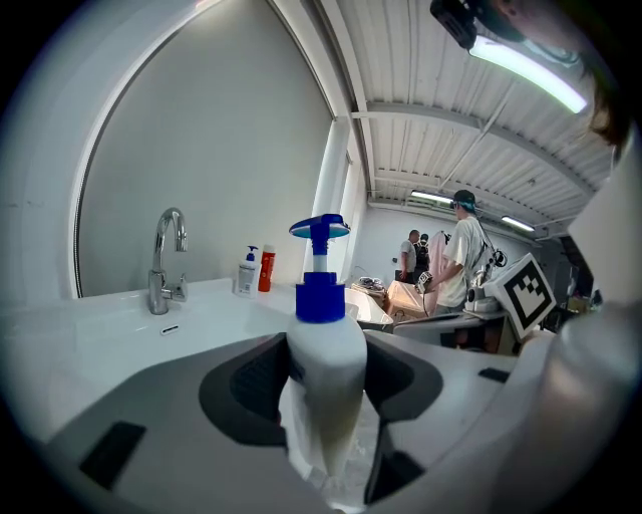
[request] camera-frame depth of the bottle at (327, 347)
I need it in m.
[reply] 0.080
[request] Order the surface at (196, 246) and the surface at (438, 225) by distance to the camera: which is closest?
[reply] surface at (196, 246)
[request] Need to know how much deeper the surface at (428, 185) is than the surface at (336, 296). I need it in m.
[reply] 2.562
